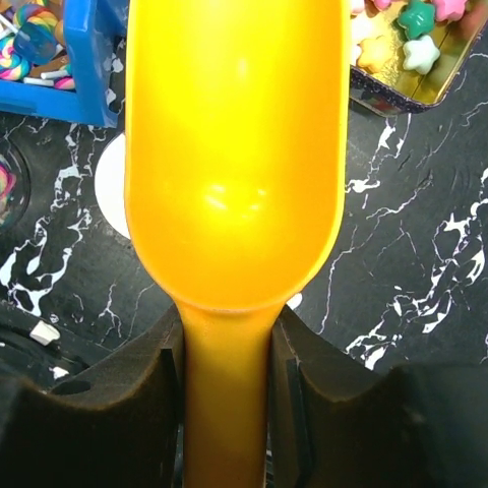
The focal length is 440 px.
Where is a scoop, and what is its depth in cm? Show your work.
Position in the image: (238, 63)
Edges: (133, 242), (331, 244)
Apparent size = √((331 - 133)² + (244 - 242)²) = 198 px
True size ≈ 5.2 cm
Depth = focal length · true size / apparent size = 440 · 5.2 / 198 = 11.6 cm
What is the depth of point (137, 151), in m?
0.121
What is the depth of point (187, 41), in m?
0.124
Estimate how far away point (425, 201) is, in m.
0.328
